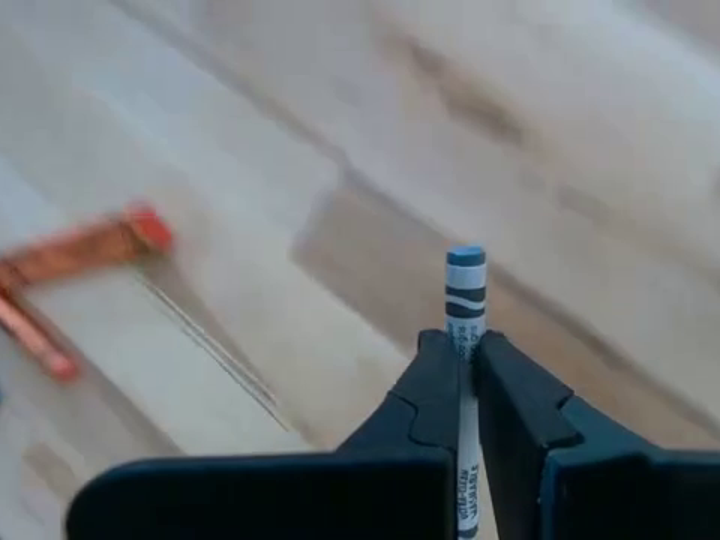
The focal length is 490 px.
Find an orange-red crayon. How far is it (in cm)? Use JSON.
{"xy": [101, 245], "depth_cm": 19.1}
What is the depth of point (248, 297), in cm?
18.3
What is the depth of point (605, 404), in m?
0.153
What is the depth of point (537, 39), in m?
0.157
